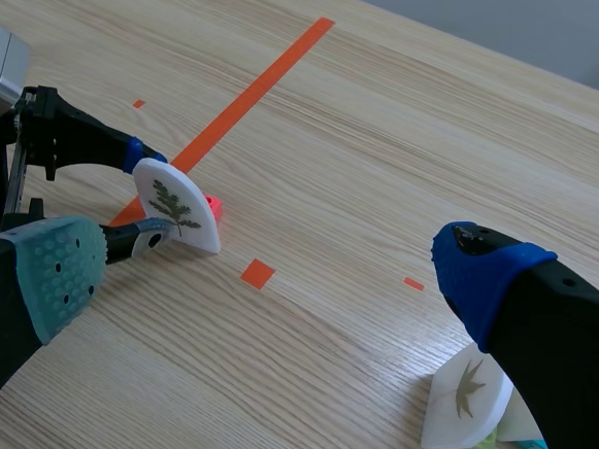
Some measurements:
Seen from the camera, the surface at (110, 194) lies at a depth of 340 mm.
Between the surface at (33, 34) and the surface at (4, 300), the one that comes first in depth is the surface at (4, 300).
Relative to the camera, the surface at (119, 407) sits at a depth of 259 mm.
